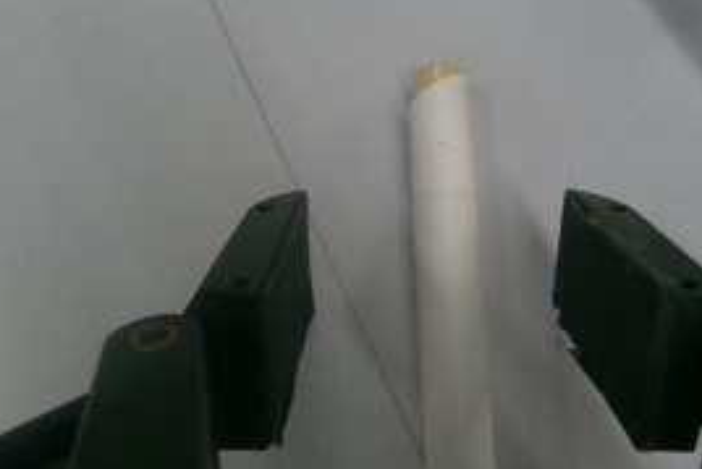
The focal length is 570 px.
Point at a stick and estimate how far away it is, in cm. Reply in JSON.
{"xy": [451, 284], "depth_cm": 10.9}
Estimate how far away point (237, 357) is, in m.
0.069
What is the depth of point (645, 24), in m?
0.128
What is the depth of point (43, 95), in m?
0.135
